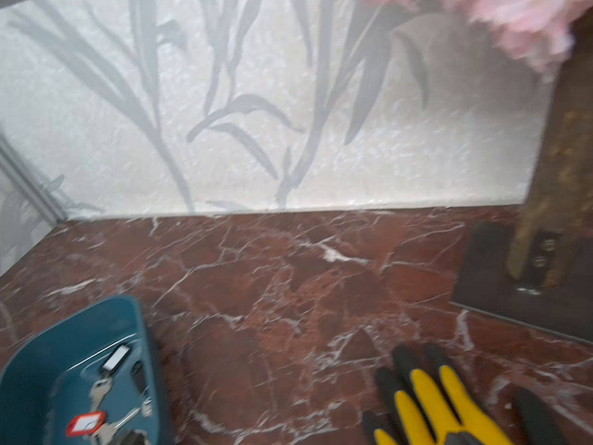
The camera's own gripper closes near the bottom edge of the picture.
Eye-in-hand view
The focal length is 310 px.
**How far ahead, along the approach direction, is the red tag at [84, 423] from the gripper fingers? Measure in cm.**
17.9cm.

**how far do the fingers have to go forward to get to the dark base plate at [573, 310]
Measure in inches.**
8.1in.

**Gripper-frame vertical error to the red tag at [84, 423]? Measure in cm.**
22.3cm down.

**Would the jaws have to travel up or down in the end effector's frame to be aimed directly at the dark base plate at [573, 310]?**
Down.

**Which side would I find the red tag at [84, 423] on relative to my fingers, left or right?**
Left.

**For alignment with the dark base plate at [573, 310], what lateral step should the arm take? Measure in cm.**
28.5cm to the right.

